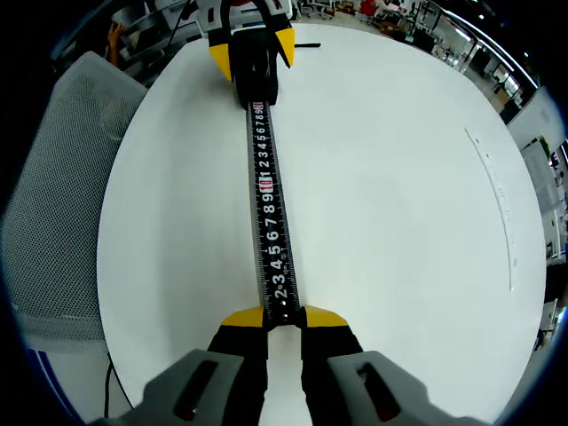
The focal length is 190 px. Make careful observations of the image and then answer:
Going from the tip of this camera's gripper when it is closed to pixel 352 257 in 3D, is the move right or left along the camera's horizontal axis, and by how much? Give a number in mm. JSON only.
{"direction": "right", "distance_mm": 47}

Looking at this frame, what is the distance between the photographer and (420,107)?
0.637ft

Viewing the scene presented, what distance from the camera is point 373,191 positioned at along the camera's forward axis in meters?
0.151

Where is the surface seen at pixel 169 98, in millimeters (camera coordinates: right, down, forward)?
(-177, -182, 198)

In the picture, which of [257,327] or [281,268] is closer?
[257,327]

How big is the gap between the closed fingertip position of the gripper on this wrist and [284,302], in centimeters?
1.5

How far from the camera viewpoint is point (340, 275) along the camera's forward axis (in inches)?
5.19

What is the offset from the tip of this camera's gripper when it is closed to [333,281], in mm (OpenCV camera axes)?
(30, -16, 5)

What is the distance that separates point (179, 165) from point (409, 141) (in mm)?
252

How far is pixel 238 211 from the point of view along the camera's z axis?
0.146 meters

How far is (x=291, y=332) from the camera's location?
0.120 metres

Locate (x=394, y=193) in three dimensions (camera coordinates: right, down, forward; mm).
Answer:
(99, -24, 151)

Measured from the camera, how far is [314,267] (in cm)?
13.4

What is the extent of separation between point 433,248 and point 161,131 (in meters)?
0.327

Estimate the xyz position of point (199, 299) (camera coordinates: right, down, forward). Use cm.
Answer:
(-6.8, 6.2, 12.6)

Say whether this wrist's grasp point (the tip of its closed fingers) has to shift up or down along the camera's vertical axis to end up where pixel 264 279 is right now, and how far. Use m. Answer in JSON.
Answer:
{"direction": "up", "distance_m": 0.022}

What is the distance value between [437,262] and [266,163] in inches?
7.18

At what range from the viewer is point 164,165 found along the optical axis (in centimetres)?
16.1

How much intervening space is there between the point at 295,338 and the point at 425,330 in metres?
0.123

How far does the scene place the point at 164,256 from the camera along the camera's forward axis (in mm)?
135

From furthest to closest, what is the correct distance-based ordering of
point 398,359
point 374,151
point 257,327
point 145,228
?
point 374,151
point 145,228
point 398,359
point 257,327

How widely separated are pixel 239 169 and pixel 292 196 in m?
0.053

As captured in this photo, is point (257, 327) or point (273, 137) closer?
point (257, 327)

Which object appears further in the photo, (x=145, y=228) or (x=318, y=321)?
(x=145, y=228)

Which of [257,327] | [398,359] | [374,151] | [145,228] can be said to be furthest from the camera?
[374,151]

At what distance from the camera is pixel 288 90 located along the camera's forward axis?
18.9 centimetres

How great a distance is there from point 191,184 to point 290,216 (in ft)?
0.313
